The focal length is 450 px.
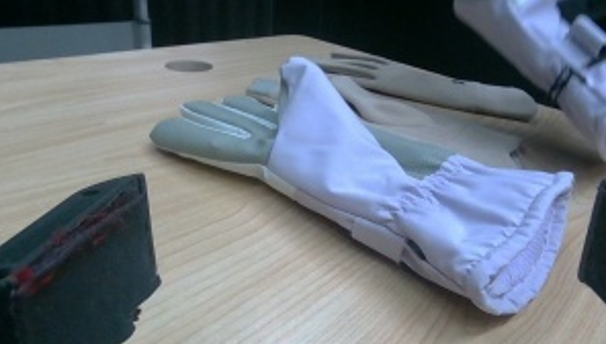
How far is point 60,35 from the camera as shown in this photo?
134.8 cm

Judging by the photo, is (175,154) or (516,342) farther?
(175,154)

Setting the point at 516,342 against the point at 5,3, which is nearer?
the point at 516,342

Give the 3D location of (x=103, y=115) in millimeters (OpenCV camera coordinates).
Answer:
(-151, -42, 344)

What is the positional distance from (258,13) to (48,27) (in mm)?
628

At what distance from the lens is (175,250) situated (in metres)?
0.21

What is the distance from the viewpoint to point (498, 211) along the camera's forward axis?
0.19m

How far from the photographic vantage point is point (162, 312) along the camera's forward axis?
0.571 feet

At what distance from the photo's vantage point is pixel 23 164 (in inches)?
10.53

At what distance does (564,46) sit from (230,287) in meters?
0.28

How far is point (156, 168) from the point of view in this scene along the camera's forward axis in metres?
0.28

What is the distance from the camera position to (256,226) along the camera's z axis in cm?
23.1

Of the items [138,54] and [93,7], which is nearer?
[138,54]

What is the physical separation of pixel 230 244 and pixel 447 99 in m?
0.30

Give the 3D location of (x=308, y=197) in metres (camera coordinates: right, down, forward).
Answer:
(0.003, 0.014, 0.234)

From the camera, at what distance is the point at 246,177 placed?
276mm

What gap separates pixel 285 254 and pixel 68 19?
1.39 meters

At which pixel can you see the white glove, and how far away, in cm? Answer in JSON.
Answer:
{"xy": [547, 29], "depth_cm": 31.2}
